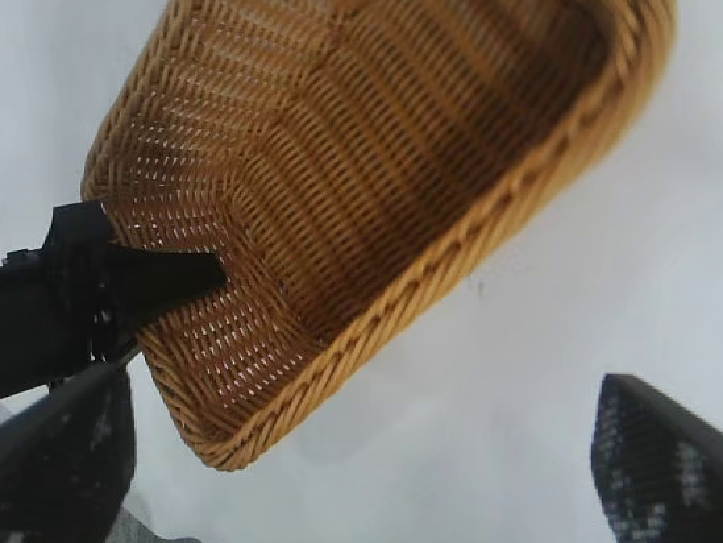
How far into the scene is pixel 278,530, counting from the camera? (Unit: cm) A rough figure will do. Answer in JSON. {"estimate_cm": 39}
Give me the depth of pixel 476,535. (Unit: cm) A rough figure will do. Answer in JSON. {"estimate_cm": 31}
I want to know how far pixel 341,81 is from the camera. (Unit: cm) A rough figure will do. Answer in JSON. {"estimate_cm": 33}
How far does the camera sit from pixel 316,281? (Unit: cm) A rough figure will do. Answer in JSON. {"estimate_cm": 35}
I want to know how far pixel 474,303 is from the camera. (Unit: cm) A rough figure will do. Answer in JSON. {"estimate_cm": 30}
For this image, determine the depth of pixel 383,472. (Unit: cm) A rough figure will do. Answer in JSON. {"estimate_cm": 34}
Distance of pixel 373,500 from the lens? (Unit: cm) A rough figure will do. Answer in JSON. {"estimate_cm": 35}
